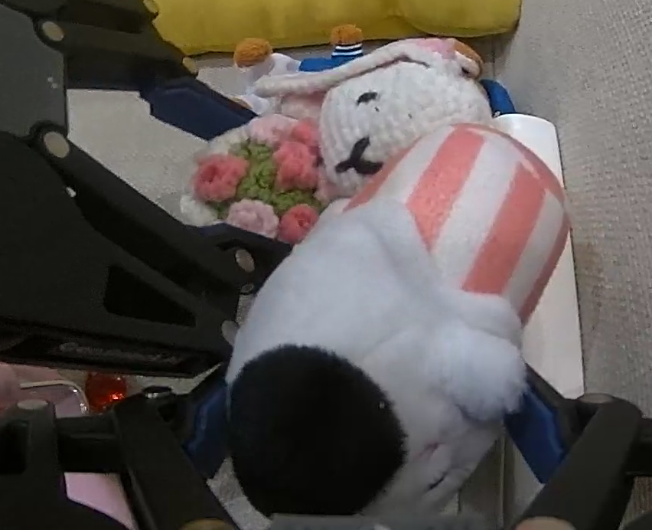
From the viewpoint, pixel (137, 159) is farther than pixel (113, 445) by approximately 19.6 cm.
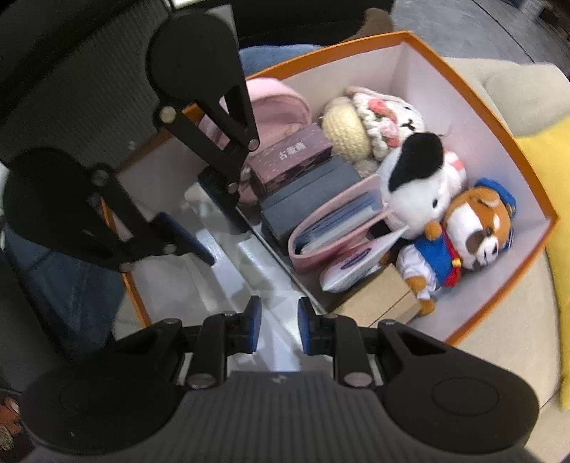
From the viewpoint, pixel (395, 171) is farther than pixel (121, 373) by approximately 12.7 cm.
